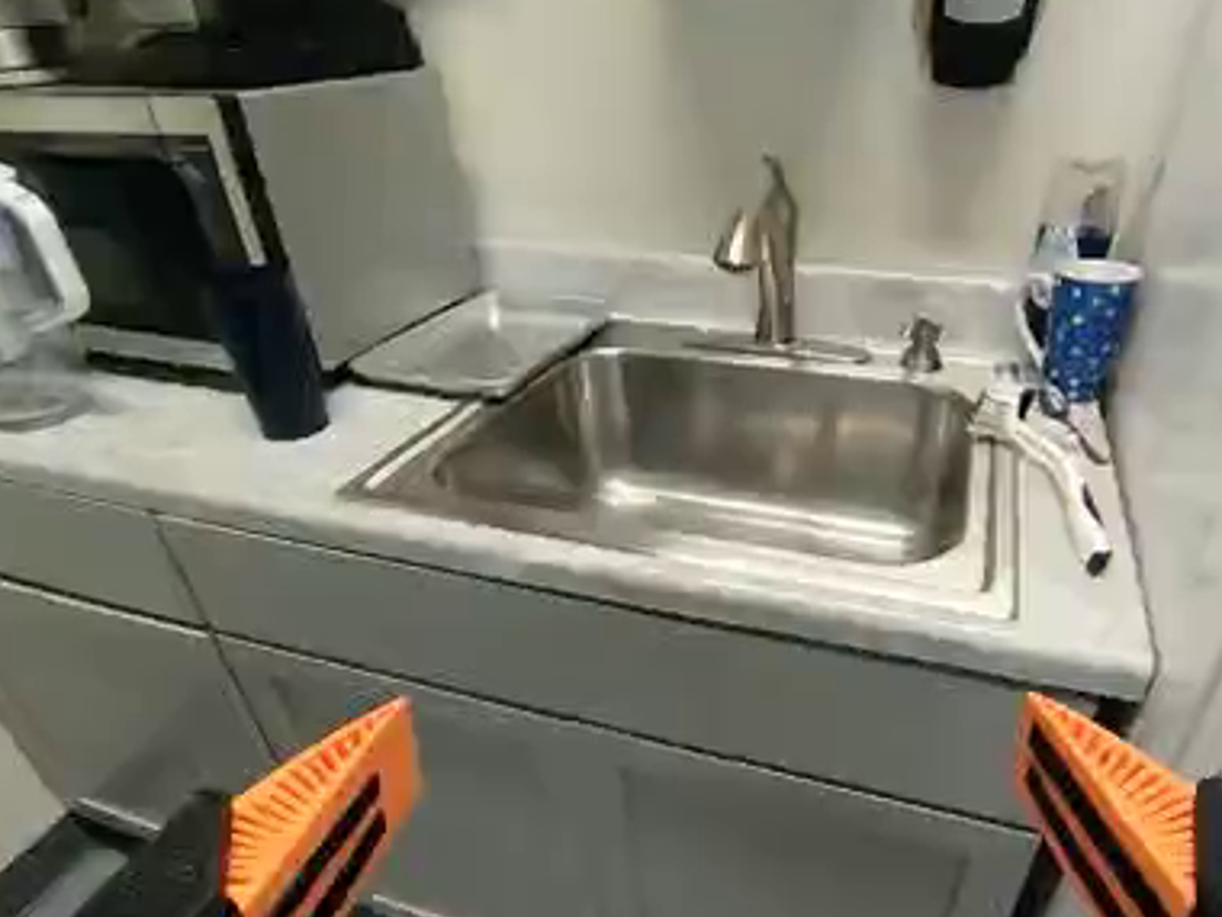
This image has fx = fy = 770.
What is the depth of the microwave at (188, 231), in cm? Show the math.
Actual size ≈ 30.6 cm
Edge pixels: (181, 90), (195, 367)
Size in pixels = √((195 - 181)² + (367 - 90)²) = 277 px
Distance from the camera = focal length × actual size / size in pixels = 770 × 30.6 / 277 = 85.1 cm
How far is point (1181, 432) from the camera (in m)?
0.58
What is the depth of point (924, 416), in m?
0.93
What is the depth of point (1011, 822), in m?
0.65
